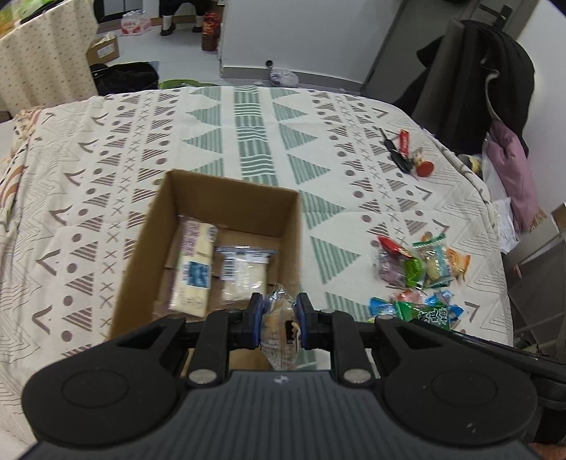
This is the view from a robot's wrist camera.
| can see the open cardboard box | 1 |
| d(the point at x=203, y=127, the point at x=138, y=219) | 228 millimetres |
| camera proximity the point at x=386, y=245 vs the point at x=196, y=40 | the point at x=386, y=245 |
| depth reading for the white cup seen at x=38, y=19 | not in this picture |
